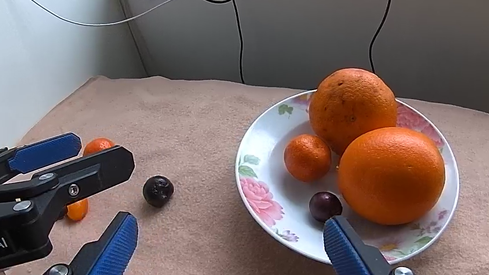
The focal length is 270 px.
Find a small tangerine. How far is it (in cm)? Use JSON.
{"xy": [306, 156], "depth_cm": 19.3}
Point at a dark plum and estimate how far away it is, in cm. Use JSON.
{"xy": [324, 207], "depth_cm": 17.1}
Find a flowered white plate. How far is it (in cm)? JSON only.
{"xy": [257, 192], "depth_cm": 18.7}
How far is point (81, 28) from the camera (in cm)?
42.9
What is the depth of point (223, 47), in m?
0.47
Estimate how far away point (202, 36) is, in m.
0.48
